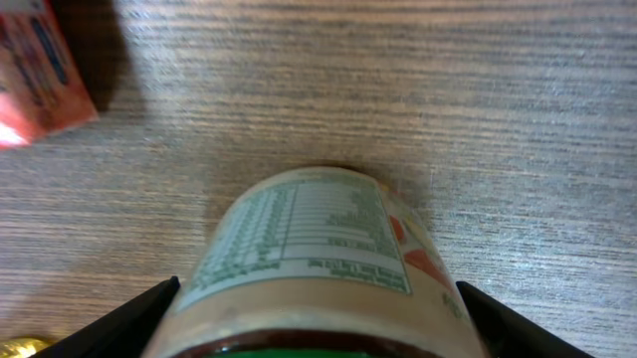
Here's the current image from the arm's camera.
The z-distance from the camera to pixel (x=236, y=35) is 8 cm.
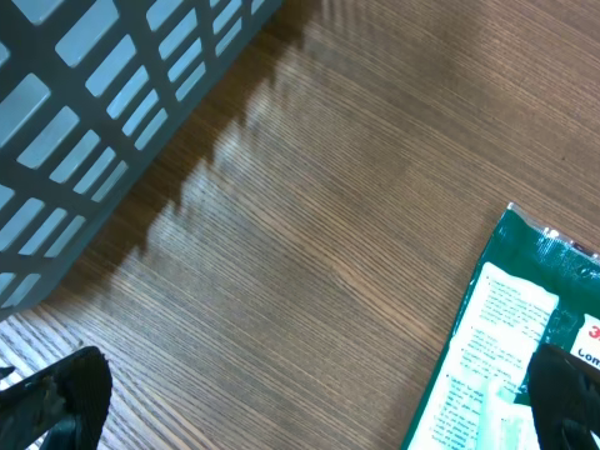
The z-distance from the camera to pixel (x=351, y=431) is 25 cm.
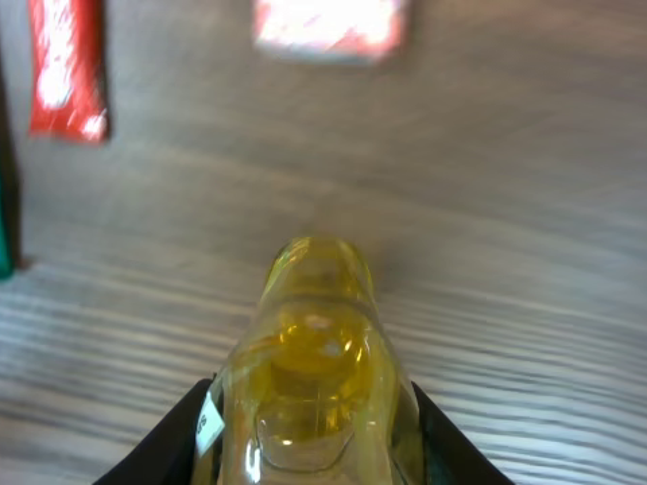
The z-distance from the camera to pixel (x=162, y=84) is 20 cm.
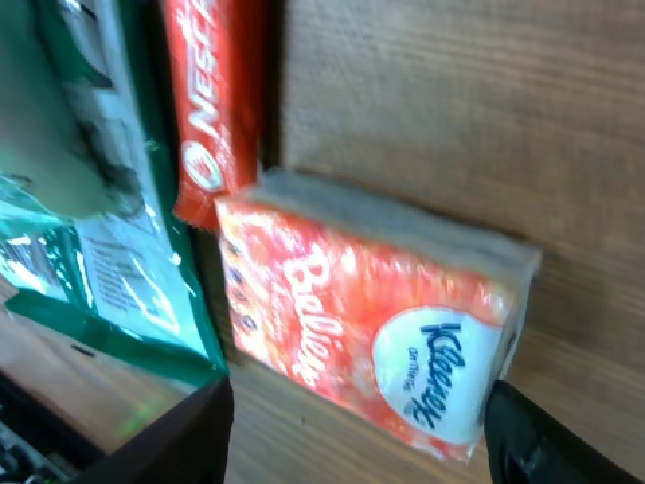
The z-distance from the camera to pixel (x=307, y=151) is 12 cm.
